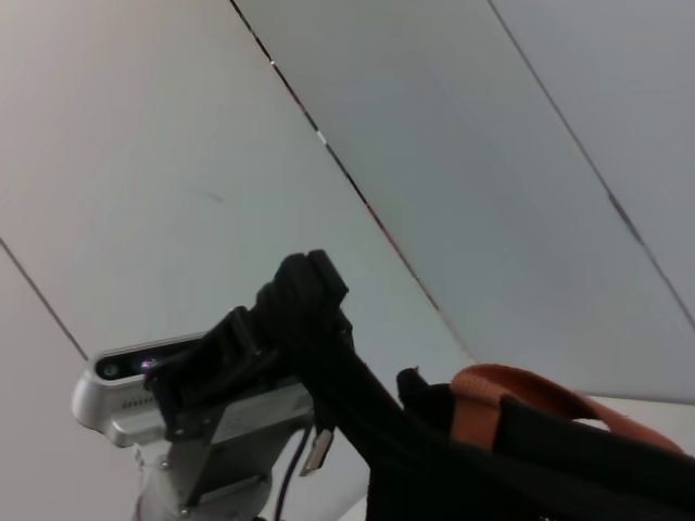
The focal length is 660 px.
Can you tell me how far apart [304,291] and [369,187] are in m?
0.686

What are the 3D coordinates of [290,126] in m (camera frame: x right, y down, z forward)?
(-0.086, -0.182, 0.882)

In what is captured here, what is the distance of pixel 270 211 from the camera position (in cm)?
86.3

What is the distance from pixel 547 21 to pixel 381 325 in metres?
0.496

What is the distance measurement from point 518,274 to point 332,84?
317mm

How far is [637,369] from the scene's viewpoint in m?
0.644

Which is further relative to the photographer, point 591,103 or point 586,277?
point 586,277

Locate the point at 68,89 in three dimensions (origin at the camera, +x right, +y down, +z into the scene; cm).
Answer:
(-34.6, -20.9, 80.3)

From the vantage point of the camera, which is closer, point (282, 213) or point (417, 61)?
point (417, 61)

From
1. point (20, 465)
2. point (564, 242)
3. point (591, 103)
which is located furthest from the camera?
point (20, 465)

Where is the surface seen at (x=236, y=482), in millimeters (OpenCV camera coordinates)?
(-51, 96, 287)

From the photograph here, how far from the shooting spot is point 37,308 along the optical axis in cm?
77.5

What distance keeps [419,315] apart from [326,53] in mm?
371

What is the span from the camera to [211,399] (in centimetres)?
21.9

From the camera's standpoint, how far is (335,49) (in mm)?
746

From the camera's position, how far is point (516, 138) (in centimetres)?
59.0

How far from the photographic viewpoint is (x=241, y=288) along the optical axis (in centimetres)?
84.3

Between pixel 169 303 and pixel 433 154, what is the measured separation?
371mm

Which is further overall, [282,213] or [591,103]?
[282,213]

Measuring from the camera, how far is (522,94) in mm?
554

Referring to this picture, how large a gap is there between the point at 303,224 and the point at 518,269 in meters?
0.303

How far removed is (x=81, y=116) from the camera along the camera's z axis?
0.805m

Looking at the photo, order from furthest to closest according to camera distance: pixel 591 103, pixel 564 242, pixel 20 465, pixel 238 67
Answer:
1. pixel 238 67
2. pixel 20 465
3. pixel 564 242
4. pixel 591 103
